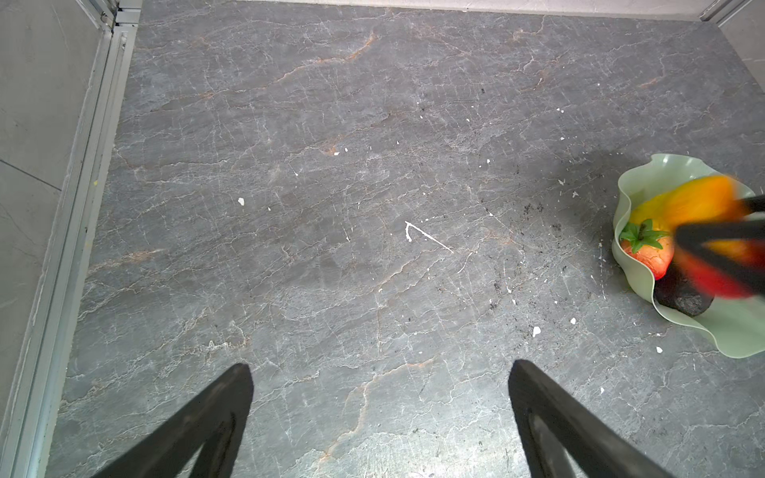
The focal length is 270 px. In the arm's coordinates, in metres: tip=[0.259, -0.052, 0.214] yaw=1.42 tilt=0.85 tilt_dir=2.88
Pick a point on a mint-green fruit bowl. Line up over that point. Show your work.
Mint-green fruit bowl: pixel (641, 181)
Spot straight below the gripper: (358, 359)
Offset right in the picture ≈ 0.363 m
Offset up in the picture ≈ 0.196 m
Picture right, in the arm's axes = (cos(yaw), sin(yaw)) = (cos(1.42), sin(1.42)) = (0.150, 0.989)
Picture up, in the arm's axes = (-sin(yaw), cos(yaw)) = (-0.989, 0.150)
Move = offset right · picture right + offset up · picture up = 0.363 · (0.150, 0.989) + 0.196 · (-0.989, 0.150) = (-0.139, 0.388) m
New position = tip + move = (0.259, -0.052) + (-0.139, 0.388) = (0.120, 0.336) m
Length of the move = √((-0.139)² + 0.388²) = 0.412 m
Lined up before the move (within 0.02 m)? 0.412 ≥ 0.02, so no
